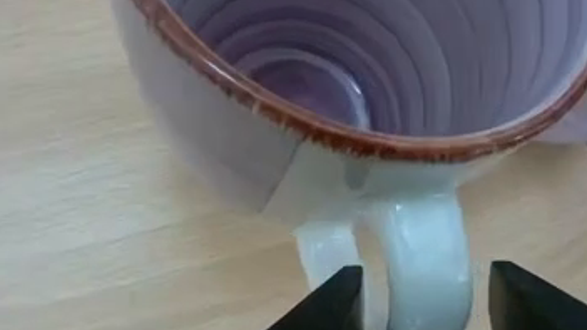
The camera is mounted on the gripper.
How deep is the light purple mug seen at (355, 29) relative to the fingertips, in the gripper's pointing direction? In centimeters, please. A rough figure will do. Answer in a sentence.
The fingertips would draw level with the light purple mug seen at (355, 29) after a forward move of 6 cm.
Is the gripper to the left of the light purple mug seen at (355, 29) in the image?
nope
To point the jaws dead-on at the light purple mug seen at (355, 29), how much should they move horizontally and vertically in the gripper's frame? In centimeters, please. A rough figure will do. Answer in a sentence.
In the gripper's own frame, pointing the fingers straight at the light purple mug seen at (355, 29) calls for a shift of 2 cm left and 5 cm up.
